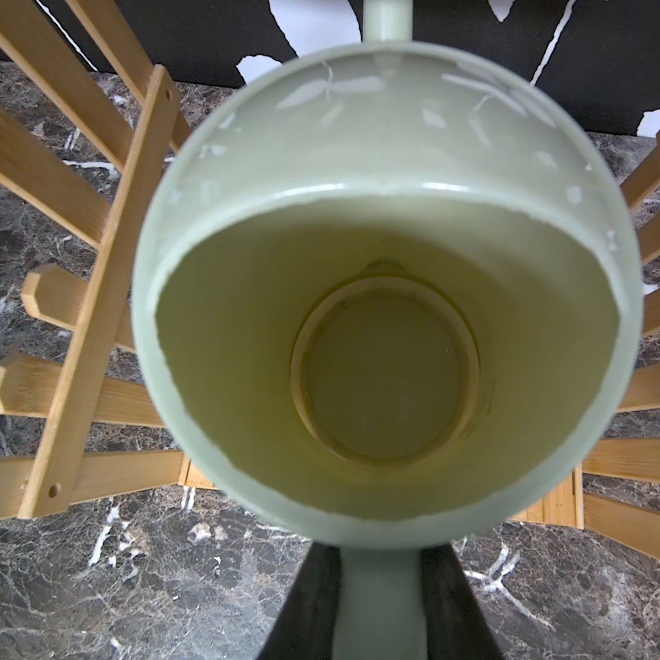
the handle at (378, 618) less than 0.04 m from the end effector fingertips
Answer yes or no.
yes
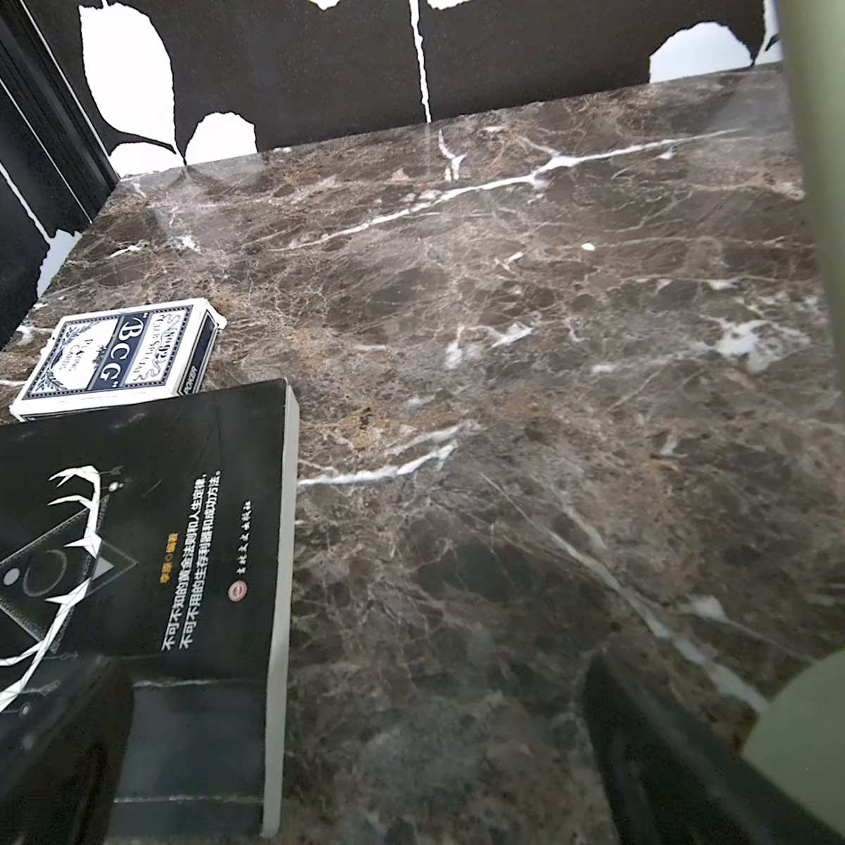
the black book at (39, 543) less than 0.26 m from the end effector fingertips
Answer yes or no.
yes
